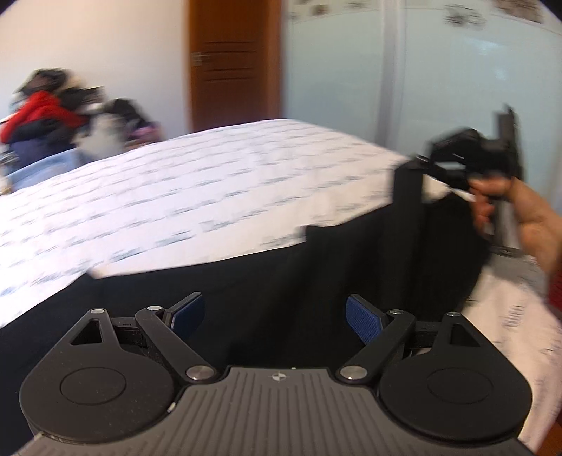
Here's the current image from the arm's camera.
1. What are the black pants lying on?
A white patterned bedsheet
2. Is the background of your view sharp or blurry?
Blurry
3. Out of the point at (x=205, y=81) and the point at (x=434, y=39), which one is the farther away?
the point at (x=205, y=81)
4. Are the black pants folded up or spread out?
The black pants are spread out across the bed.
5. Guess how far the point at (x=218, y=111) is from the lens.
7.3 feet
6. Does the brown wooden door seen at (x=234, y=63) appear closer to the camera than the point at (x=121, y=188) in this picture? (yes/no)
no
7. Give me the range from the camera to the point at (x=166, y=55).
5.7 feet
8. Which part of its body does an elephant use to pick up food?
Its trunk
